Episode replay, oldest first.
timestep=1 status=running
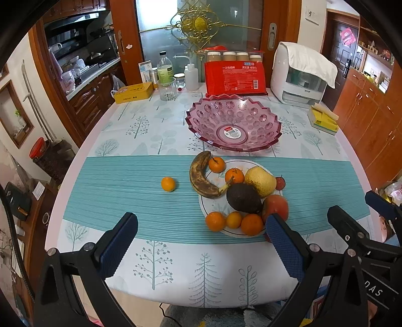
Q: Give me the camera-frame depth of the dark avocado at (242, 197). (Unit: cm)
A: 28.9 cm
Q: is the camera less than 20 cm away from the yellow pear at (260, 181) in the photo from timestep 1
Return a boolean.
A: false
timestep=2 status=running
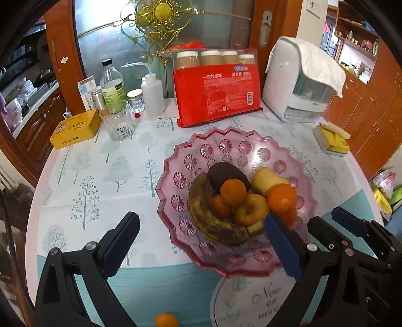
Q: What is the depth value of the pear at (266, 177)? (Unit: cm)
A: 24.0 cm
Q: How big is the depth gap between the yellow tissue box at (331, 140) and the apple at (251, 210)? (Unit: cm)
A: 14.5 cm
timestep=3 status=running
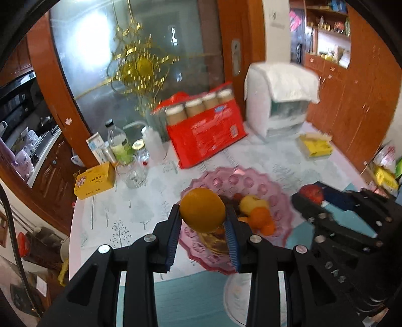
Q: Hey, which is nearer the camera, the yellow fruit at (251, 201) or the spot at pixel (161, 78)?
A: the yellow fruit at (251, 201)
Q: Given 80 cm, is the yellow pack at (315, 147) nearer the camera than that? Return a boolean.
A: true
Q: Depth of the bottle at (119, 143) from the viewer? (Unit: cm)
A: 48.8 cm
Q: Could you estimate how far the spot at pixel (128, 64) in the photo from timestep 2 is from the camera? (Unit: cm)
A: 40.0 cm
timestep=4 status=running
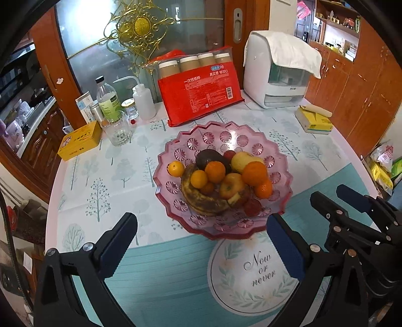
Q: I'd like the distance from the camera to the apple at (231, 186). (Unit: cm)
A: 27.8 cm
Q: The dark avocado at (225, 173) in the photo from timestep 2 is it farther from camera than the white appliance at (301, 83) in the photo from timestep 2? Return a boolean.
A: false
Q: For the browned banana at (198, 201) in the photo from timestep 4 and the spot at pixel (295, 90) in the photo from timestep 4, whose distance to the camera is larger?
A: the spot at pixel (295, 90) in the photo from timestep 4
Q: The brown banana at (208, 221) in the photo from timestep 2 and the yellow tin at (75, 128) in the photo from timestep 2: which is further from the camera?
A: the yellow tin
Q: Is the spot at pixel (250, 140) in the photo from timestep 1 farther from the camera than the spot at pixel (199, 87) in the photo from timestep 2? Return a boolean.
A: true
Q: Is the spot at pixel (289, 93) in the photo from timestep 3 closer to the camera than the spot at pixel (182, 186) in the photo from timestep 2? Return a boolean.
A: false
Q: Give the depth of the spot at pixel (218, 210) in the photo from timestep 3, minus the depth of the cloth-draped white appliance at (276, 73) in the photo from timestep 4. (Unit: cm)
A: -28.2 cm
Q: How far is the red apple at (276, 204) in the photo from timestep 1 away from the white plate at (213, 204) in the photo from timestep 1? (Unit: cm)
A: 13.5 cm
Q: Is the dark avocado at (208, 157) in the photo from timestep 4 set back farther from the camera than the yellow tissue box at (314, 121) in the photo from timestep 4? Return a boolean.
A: false
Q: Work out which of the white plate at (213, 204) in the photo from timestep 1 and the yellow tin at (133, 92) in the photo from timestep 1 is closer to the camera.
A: the white plate
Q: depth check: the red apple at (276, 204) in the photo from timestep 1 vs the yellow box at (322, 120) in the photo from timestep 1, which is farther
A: the yellow box
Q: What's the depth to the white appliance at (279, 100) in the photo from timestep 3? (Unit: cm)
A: 39.4 cm
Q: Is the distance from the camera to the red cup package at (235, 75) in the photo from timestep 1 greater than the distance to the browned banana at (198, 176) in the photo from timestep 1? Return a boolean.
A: true
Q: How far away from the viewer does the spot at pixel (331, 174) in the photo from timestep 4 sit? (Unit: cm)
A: 34.4 cm
